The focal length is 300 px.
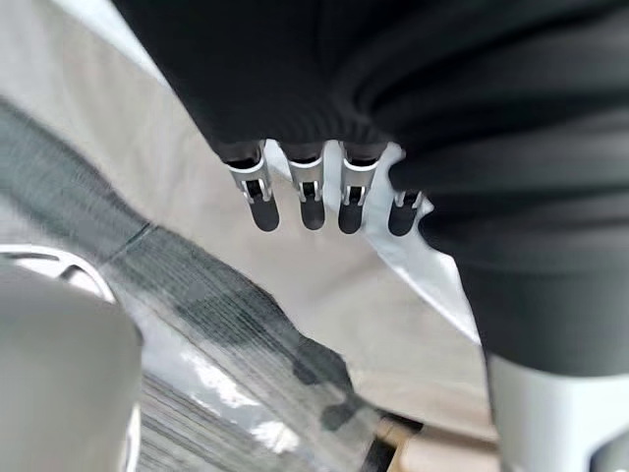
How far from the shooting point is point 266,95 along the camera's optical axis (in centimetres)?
7.3

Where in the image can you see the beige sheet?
[119, 147]

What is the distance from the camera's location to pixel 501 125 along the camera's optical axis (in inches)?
2.04

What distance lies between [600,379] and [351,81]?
0.080 m

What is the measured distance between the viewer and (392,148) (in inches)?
6.73

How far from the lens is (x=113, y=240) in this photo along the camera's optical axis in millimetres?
522

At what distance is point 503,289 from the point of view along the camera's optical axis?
2.54 inches

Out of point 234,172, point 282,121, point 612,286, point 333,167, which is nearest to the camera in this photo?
point 612,286

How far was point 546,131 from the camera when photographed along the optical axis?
0.048m

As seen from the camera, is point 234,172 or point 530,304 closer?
point 530,304

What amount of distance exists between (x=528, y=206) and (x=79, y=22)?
13.11 inches

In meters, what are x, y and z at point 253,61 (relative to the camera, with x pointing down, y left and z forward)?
(-0.039, 0.015, 0.064)

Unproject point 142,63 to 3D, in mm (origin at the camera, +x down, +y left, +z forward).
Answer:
(-117, 116, 192)

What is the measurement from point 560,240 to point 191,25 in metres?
0.080

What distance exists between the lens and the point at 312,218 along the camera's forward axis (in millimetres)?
175

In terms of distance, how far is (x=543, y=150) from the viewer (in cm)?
4.9

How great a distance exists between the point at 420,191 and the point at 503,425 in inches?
2.59

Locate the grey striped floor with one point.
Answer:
(226, 333)

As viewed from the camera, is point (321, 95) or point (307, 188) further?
point (307, 188)
